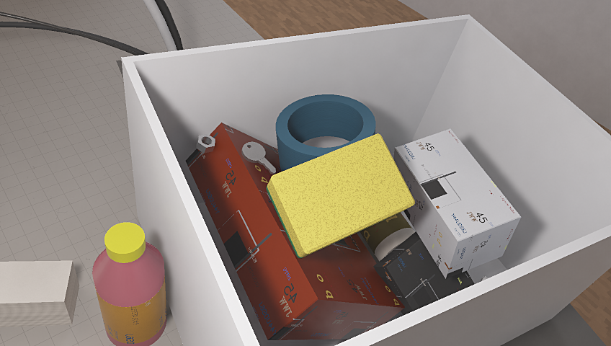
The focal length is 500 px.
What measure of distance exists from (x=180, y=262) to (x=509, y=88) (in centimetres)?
40.0

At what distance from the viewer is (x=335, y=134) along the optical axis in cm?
55.9

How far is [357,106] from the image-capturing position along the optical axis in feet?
1.71

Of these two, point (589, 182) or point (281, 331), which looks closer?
point (281, 331)

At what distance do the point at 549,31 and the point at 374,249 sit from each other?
7.917 ft

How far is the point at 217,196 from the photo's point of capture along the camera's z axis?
0.47 m

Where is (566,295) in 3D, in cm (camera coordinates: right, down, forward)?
(26.4, 12.3, 50.8)

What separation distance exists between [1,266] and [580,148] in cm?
56.8

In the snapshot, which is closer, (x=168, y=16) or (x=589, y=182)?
(x=589, y=182)

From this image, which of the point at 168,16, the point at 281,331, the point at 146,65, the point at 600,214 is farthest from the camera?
the point at 168,16

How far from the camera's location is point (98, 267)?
411mm

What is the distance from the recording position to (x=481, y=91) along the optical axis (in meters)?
0.60

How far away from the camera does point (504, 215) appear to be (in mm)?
444

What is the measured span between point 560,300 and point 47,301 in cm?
49.8

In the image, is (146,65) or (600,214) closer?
(146,65)

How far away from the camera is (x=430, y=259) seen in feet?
1.70

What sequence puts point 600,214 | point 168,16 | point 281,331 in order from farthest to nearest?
point 168,16
point 600,214
point 281,331

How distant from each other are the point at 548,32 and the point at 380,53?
2.36 m

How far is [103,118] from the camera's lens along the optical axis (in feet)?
2.23

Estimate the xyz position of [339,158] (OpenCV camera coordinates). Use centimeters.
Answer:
(2.7, -1.2, 40.5)

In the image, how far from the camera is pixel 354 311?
44.3 centimetres

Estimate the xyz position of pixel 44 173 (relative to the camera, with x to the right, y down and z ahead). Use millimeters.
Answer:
(-313, 0, 601)

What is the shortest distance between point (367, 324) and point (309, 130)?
212 millimetres
